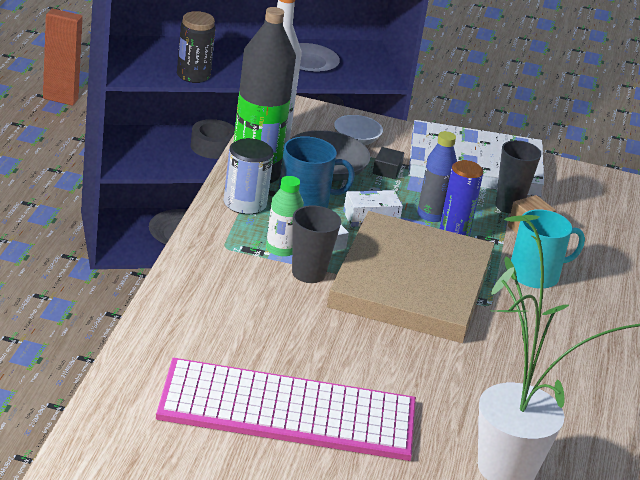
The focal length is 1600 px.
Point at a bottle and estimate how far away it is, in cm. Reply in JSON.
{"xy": [283, 216], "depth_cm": 254.8}
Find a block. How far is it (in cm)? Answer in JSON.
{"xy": [388, 163], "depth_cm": 282.3}
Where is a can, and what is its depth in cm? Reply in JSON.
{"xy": [461, 197], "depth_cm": 264.1}
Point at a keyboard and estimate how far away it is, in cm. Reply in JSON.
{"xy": [288, 408], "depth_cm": 225.0}
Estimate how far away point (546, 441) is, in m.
2.14
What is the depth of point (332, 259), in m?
2.60
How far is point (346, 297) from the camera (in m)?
2.47
